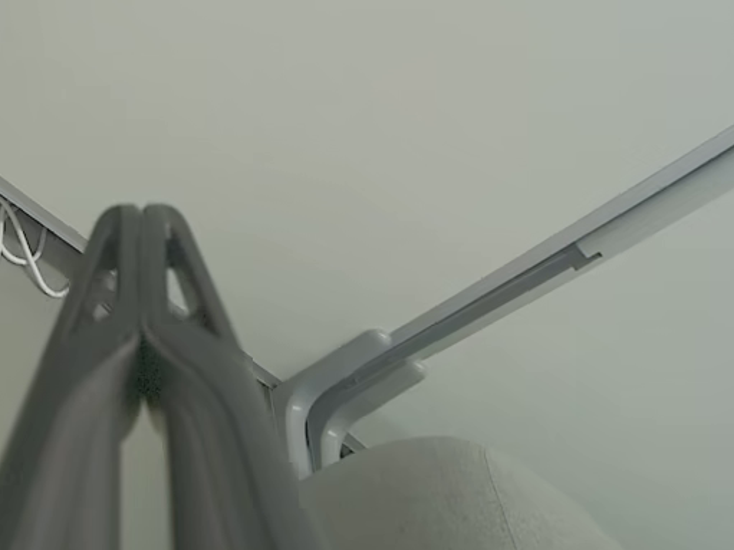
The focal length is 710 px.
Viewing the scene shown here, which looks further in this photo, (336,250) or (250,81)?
(336,250)

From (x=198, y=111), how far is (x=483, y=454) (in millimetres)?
446

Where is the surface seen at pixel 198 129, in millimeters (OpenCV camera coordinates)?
(-179, -158, 749)

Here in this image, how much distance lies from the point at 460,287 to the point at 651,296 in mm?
240

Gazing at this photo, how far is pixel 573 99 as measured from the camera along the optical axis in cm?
81.1

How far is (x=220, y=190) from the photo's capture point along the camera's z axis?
2.644ft

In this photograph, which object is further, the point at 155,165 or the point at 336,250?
the point at 336,250

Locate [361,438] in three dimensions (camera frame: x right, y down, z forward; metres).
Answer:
(-0.015, 0.244, 1.138)

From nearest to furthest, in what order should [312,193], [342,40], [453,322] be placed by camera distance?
[342,40], [312,193], [453,322]

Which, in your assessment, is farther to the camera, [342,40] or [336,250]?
[336,250]

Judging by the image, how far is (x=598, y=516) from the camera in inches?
53.09

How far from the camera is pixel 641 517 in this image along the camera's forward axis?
1365mm

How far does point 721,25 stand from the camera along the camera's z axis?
0.784 meters

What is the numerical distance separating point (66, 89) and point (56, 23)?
7.6 cm

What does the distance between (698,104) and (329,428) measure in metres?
0.616

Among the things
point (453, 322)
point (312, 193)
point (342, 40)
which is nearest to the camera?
point (342, 40)

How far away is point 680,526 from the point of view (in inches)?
54.99

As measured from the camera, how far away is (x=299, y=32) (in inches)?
27.47

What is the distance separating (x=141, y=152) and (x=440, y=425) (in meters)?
0.627

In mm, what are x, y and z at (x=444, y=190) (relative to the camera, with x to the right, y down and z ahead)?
(86, -100, 861)

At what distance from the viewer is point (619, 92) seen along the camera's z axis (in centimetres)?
81.5

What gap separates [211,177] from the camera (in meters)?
0.793

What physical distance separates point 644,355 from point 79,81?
0.830 m
